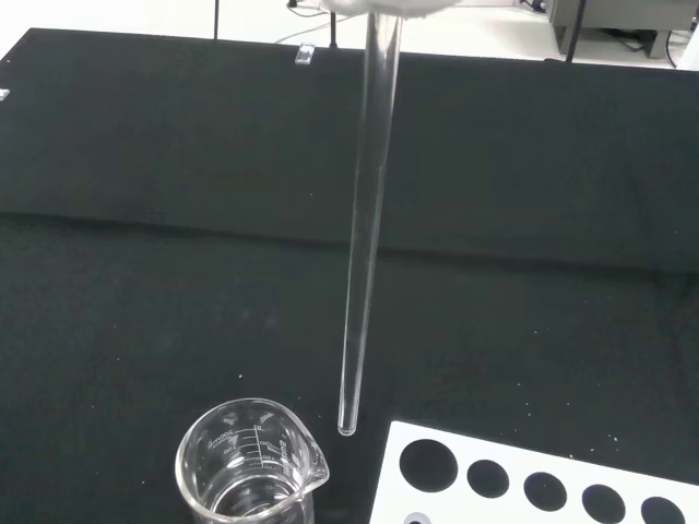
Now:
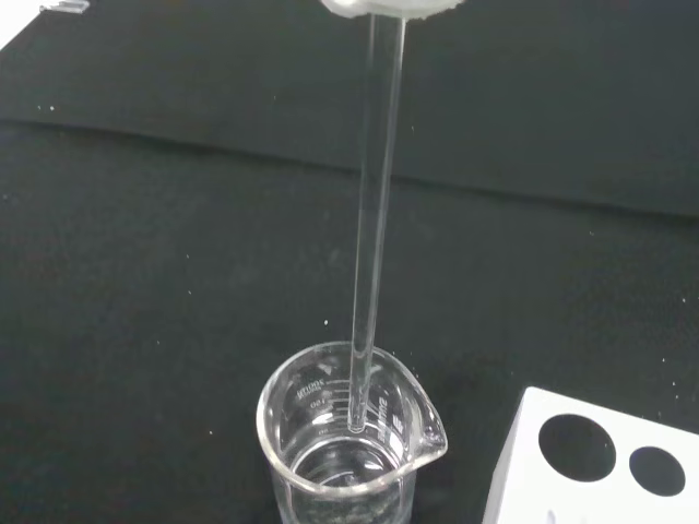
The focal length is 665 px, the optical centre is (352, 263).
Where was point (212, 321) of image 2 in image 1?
[139, 384]
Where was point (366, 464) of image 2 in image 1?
[275, 495]
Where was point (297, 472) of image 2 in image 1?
[217, 510]
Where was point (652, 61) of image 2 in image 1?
[513, 123]
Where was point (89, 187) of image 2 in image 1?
[20, 269]
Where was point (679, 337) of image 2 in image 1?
[531, 363]
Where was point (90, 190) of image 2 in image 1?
[21, 272]
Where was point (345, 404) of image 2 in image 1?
[255, 448]
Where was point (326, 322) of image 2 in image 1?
[240, 376]
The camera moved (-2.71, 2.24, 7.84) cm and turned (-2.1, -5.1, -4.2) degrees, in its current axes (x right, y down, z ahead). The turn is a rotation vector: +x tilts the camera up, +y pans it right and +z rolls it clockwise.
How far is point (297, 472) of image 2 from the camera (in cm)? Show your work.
In image 1: (217, 510)
Lens distortion: small
Without the rotation = (217, 510) rotated by (2.1, 5.1, 4.2) degrees = (263, 471)
Disparity in x = 263 - 297 = -34 px
Pixels from centre = 263 - 352 = -89 px
Depth = (focal length × move right - pixels from centre × move ahead) / disparity = (665 × (-2.71) - (-89) × 7.84) / (-34) = (-1802.15 - (-697.76)) / (-34) = -1104.39 / (-34) = 32.5 cm
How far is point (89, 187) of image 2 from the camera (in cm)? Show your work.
In image 1: (20, 269)
Lens distortion: small
Without the rotation = (20, 269) rotated by (2.1, 5.1, 4.2) degrees = (92, 224)
Disparity in y = 224 - 187 = 37 px
Pixels from centre = 224 - 263 = -39 px
Depth = (focal length × move down - pixels from centre × move ahead) / disparity = (665 × 2.24 - (-39) × 7.84) / 37 = (1489.6 - (-305.76)) / 37 = 1795.36 / 37 = 48.5 cm
